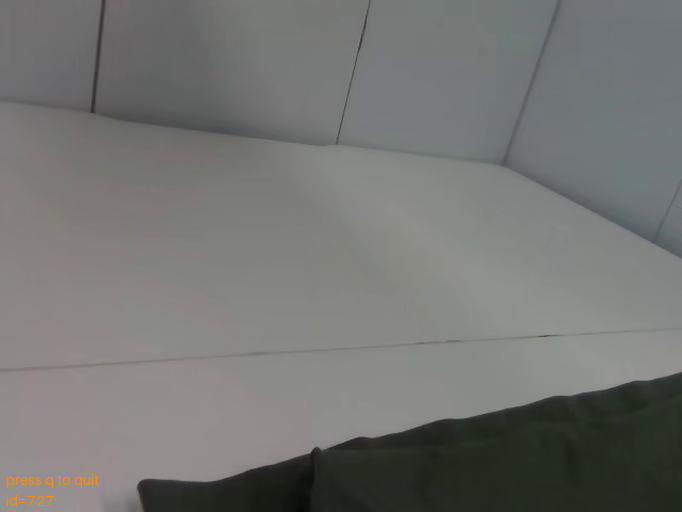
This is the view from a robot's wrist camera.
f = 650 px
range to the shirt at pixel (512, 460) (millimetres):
409
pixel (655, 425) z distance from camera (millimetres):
496
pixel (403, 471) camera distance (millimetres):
372
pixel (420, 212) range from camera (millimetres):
881
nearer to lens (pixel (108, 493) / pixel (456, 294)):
pixel (108, 493)
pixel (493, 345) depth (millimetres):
563
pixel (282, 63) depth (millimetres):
1003
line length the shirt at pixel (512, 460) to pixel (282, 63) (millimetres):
757
